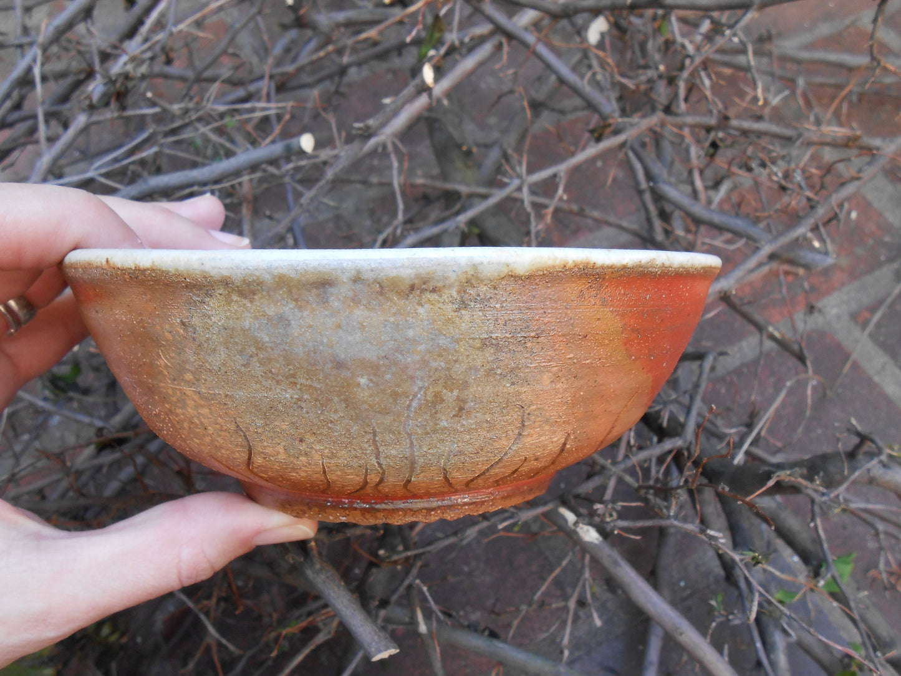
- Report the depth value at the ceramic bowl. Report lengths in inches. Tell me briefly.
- It's about 6.9 inches away.
